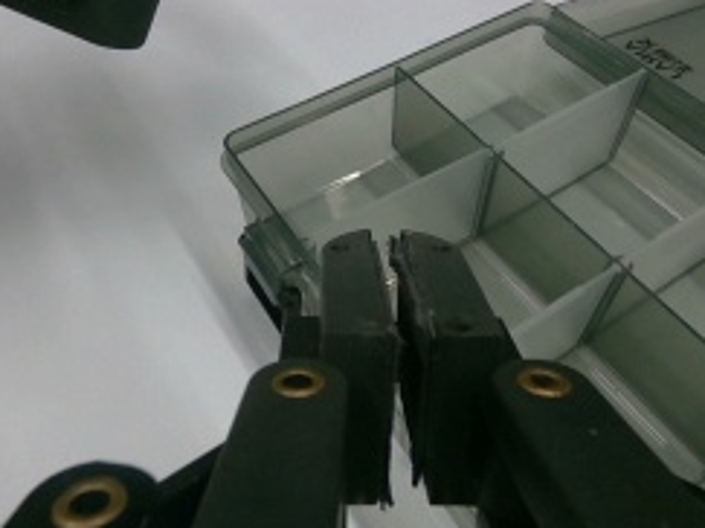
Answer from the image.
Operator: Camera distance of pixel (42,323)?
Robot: 0.202 metres
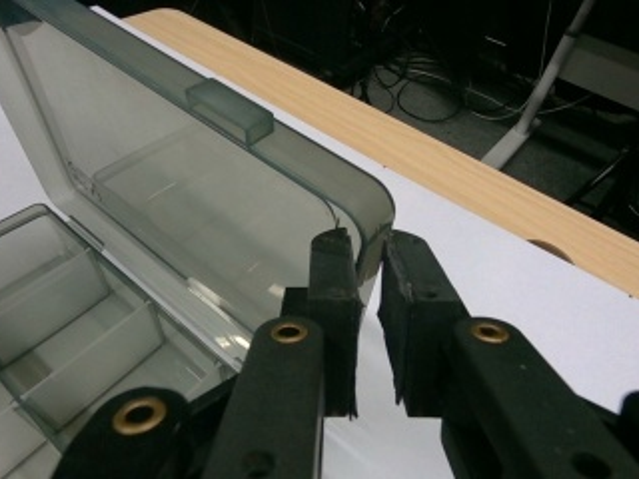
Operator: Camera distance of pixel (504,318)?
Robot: 0.273 metres
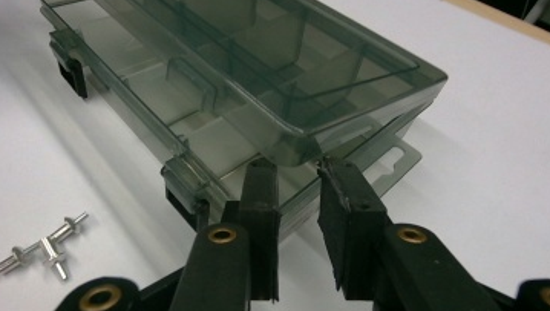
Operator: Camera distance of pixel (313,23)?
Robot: 0.217 metres
